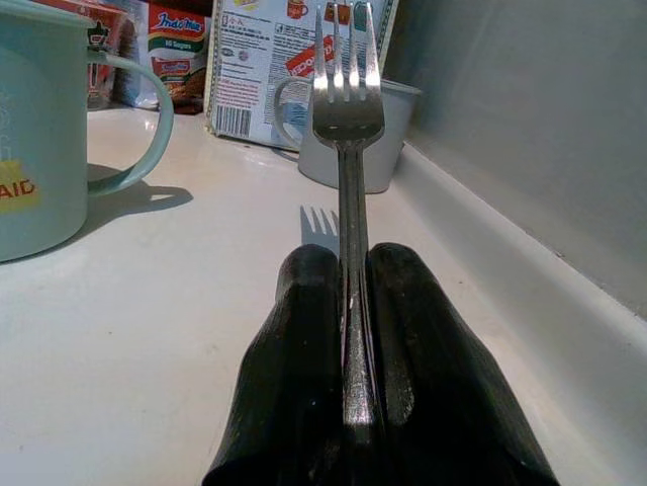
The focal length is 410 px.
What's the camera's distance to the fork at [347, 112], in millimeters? Approximately 141mm.
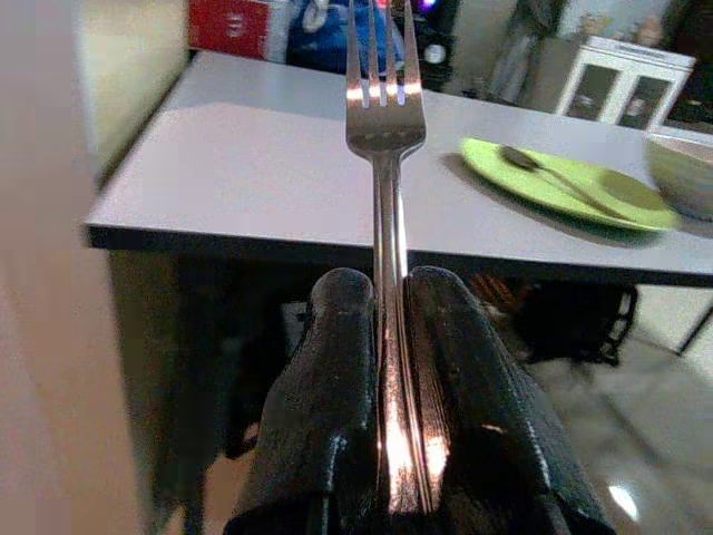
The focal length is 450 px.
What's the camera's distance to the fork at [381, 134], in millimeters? Approximately 131mm.
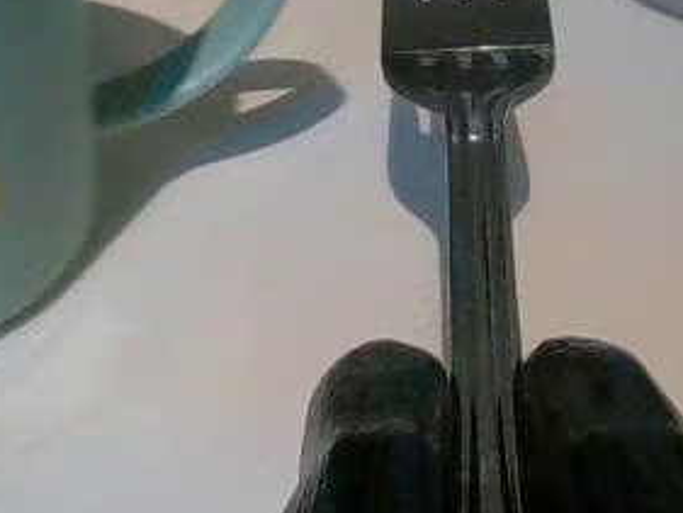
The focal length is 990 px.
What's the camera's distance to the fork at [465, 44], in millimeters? Approximately 149mm.
